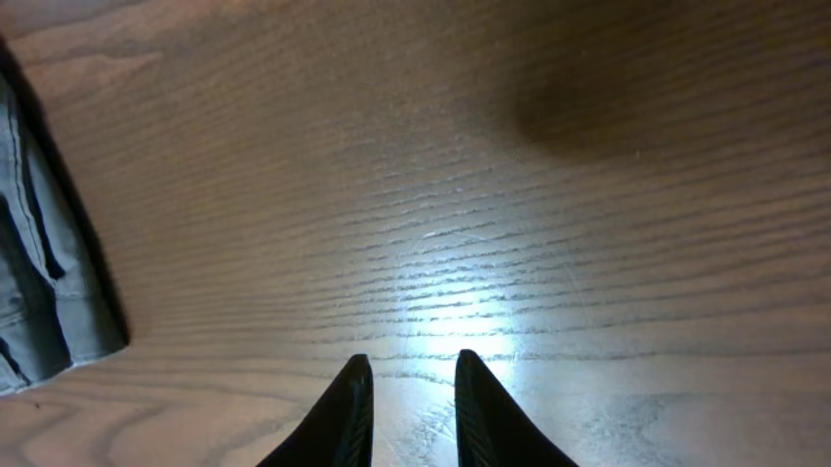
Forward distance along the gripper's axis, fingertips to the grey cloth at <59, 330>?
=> ~12.7 cm.
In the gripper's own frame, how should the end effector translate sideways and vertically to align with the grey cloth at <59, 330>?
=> 20.9 cm left / 8.4 cm down.
